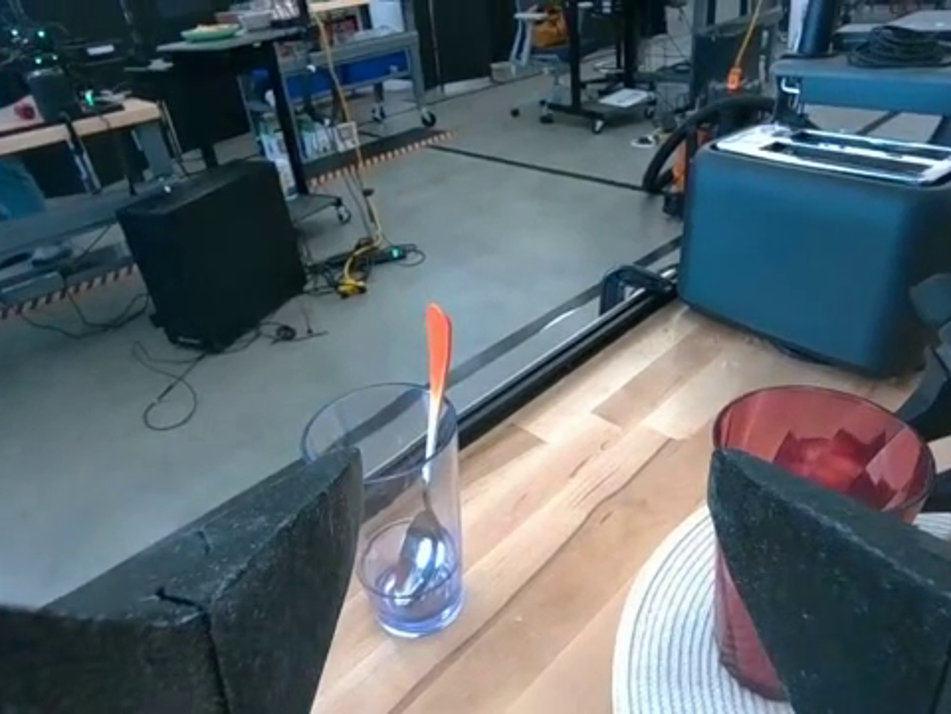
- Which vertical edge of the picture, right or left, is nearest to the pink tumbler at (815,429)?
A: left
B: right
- B
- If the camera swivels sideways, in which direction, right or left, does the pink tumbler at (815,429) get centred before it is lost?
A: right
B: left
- A
